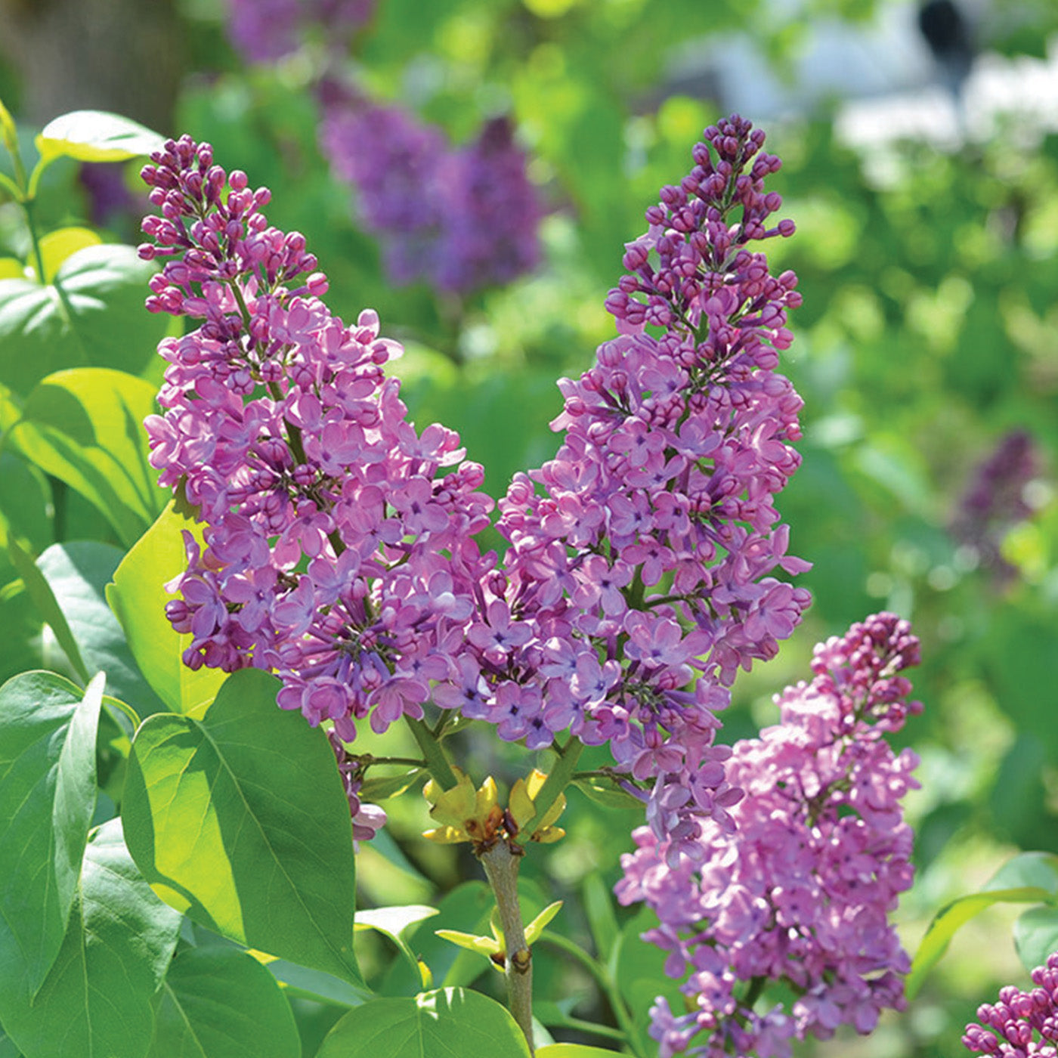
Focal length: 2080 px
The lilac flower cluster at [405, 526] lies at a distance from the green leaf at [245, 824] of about 8 centimetres.
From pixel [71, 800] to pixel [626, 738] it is 12 centimetres.
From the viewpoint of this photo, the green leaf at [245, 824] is 47 centimetres away.
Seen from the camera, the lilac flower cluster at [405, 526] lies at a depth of 47 centimetres.
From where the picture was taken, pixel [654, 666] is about 47 centimetres away.
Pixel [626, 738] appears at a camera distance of 47 centimetres.
